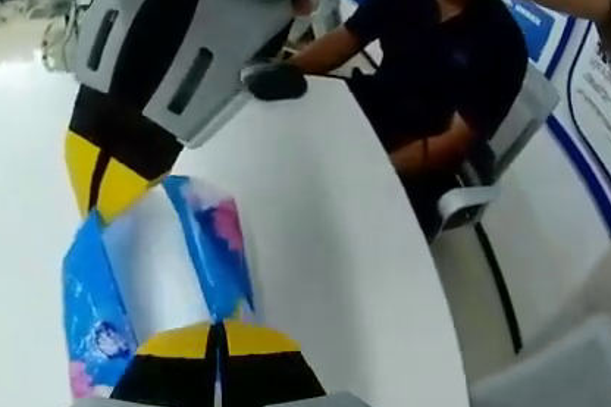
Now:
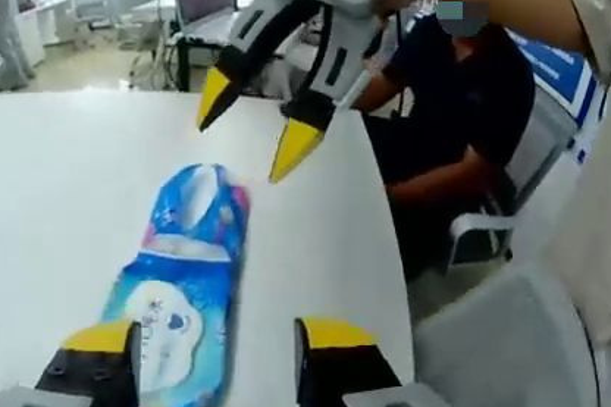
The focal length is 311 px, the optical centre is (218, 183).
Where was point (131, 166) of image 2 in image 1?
[41, 213]
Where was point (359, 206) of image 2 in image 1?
[388, 235]
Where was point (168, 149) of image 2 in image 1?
hidden
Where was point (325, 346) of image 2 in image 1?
on the gripper
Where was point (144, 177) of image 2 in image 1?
[64, 232]
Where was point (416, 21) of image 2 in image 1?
out of view
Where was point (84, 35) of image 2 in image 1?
out of view
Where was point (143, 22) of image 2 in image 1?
out of view
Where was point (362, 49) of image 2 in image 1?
moved
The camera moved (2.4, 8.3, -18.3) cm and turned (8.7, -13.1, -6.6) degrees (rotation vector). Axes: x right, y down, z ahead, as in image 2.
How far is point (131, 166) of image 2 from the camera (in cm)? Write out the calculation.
Match in image 1: (41, 213)
Lens distortion: too large to triangulate
Estimated depth ≈ 47.9 cm
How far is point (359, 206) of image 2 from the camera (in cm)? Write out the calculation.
Match in image 1: (388, 235)
Lens distortion: too large to triangulate
Estimated depth ≈ 40.5 cm
